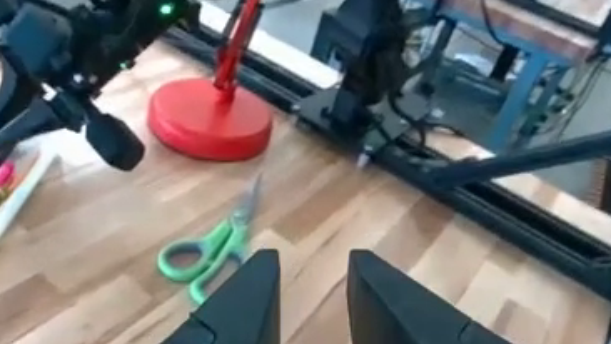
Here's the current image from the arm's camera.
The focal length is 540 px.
Tell me the distance from the viewpoint to the point at <528, 263>. Give it in centimeters. Reply in plain English.

It's 62.2cm away.

Next: depth of the point at <446, 137> minus depth of the point at <306, 311>. Give it in centimeters. Reply in plain English.

The point at <446, 137> is 31.7cm farther back.

How far away does the point at <44, 192> sit from the point where this was shot, in centimeters? Reply in plain English.

Around 49.0cm.

What is the depth value of the point at <149, 4>, in centimeters? Reply in plain English.

Approximately 44.1cm.

Please compare the point at <147, 39> and the point at <540, 294> and say which is nearer to the camera. Reply in plain English.

The point at <147, 39>, by the look of it.

